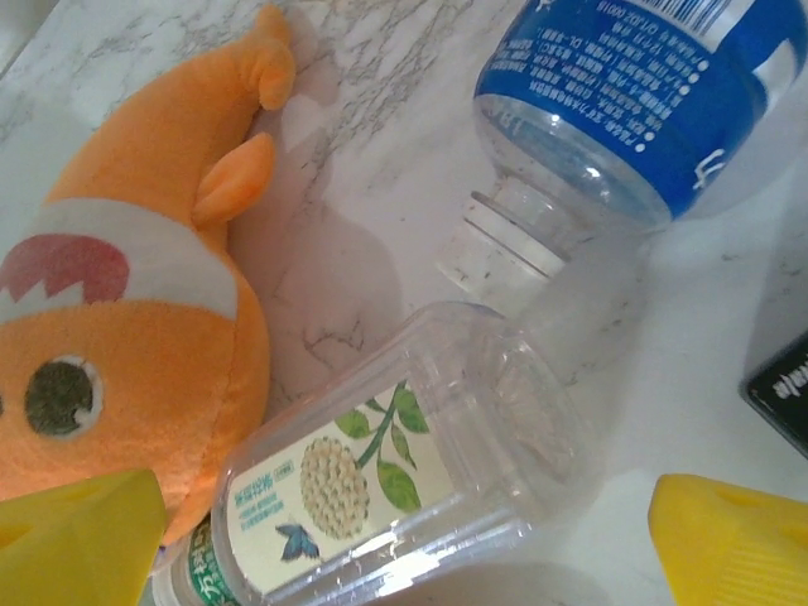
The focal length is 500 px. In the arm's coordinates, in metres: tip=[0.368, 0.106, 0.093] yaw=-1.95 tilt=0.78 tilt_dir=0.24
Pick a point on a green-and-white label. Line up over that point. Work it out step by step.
Green-and-white label: pixel (366, 470)
Spot straight below the gripper: (437, 488)
Offset right in the picture: about -0.019 m
Offset up in the picture: about 0.003 m
Picture right, in the arm's axes = (cos(yaw), sin(yaw)) = (cos(-1.95), sin(-1.95)) = (-0.370, -0.929)
Picture up, in the arm's axes = (-sin(yaw), cos(yaw)) = (0.929, -0.370)
Move = offset right * picture right + offset up * picture up = -0.019 * (-0.370, -0.929) + 0.003 * (0.929, -0.370) = (0.010, 0.017) m
Target = tip + move = (0.368, 0.106) + (0.010, 0.017) = (0.378, 0.123) m
Length of the move = sqrt(0.010^2 + 0.017^2) = 0.01972 m
Lined up already (within 0.02 m)? 0.01972 < 0.02, so yes
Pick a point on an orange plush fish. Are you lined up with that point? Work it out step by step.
Orange plush fish: pixel (135, 344)
Spot straight below the gripper: (437, 488)
Offset right in the picture: about -0.092 m
Offset up in the picture: about 0.034 m
Picture right, in the arm's axes = (cos(yaw), sin(yaw)) = (cos(-1.95), sin(-1.95)) = (-0.370, -0.929)
Picture up, in the arm's axes = (-sin(yaw), cos(yaw)) = (0.929, -0.370)
Move = offset right * picture right + offset up * picture up = -0.092 * (-0.370, -0.929) + 0.034 * (0.929, -0.370) = (0.066, 0.073) m
Target = tip + move = (0.368, 0.106) + (0.066, 0.073) = (0.434, 0.179) m
Length of the move = sqrt(0.066^2 + 0.073^2) = 0.098 m
Lined up (within 0.02 m)? 0.098 >= 0.02, so no
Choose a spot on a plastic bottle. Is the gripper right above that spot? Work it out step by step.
Plastic bottle: pixel (615, 106)
Spot straight below the gripper: (437, 488)
Offset right in the picture: about 0.039 m
Offset up in the picture: about 0.077 m
Picture right, in the arm's axes = (cos(yaw), sin(yaw)) = (cos(-1.95), sin(-1.95)) = (-0.370, -0.929)
Picture up, in the arm's axes = (-sin(yaw), cos(yaw)) = (0.929, -0.370)
Move = offset right * picture right + offset up * picture up = 0.039 * (-0.370, -0.929) + 0.077 * (0.929, -0.370) = (0.057, -0.065) m
Target = tip + move = (0.368, 0.106) + (0.057, -0.065) = (0.425, 0.041) m
Length of the move = sqrt(0.057^2 + (-0.065)^2) = 0.086 m
Lined up (within 0.02 m)? 0.086 >= 0.02, so no
